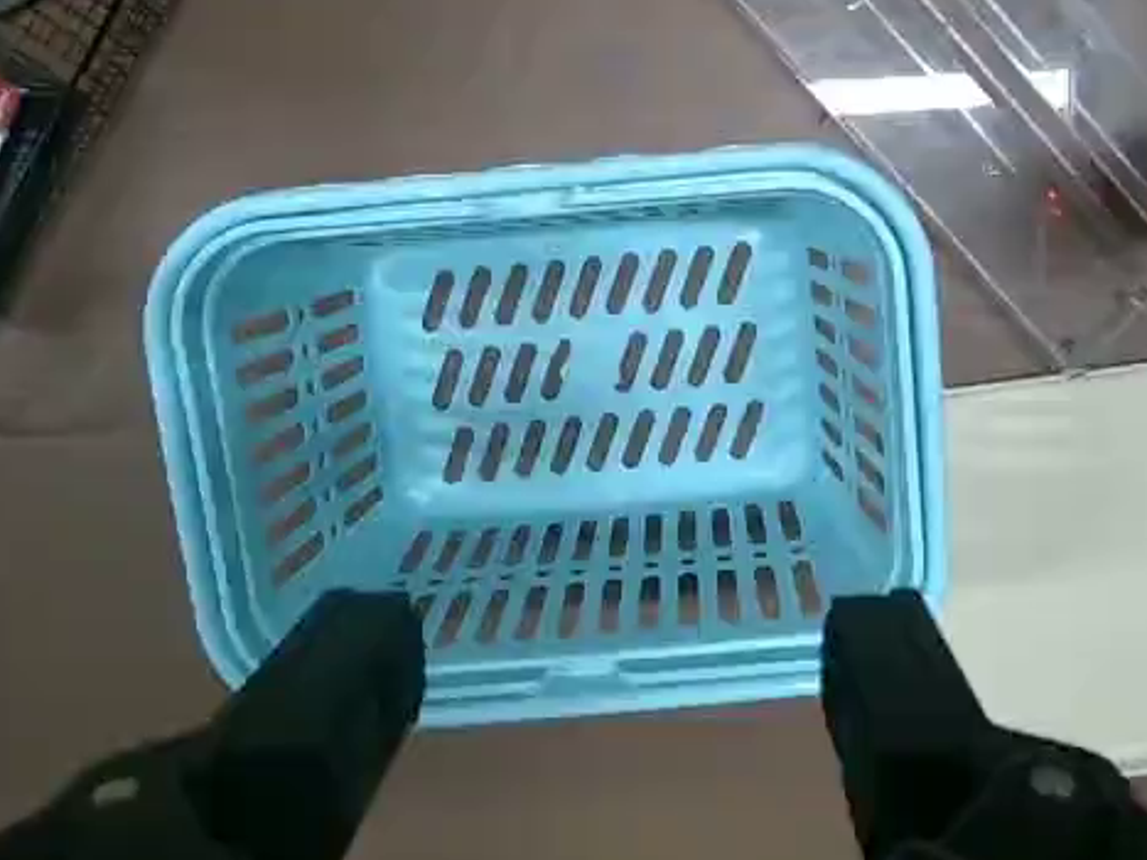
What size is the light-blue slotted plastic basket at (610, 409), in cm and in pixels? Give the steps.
Actual size ≈ 31.8 cm
Edge pixels: (171, 476), (939, 405)
Size in pixels = √((939 - 171)² + (476 - 405)²) = 771 px
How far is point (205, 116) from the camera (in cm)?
54.7
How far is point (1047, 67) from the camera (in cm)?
54.0
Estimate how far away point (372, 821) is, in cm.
61.2
